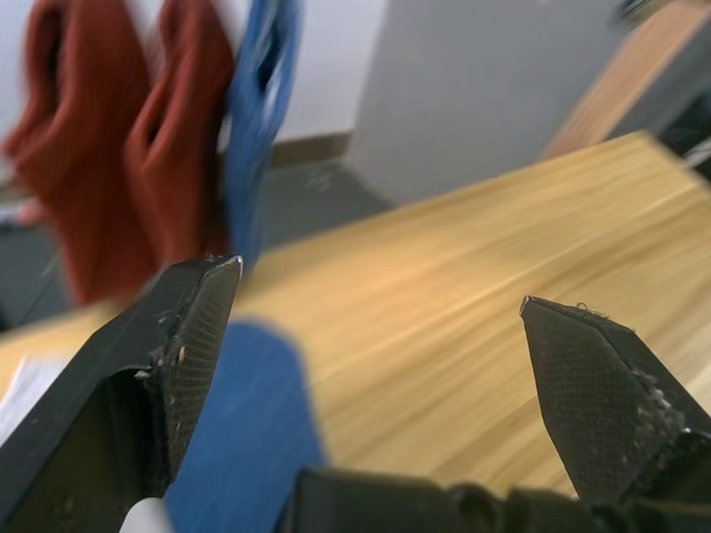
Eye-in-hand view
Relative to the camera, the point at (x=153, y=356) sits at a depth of 6.0 centimetres.
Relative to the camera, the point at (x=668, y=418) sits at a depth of 6.0 centimetres.
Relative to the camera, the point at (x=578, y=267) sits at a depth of 32.9 centimetres.
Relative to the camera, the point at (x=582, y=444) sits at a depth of 7.7 centimetres.
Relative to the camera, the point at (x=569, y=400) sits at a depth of 8.3 centimetres.
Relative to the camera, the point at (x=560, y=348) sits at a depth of 8.8 centimetres.
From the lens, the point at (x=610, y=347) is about 7.3 centimetres away.
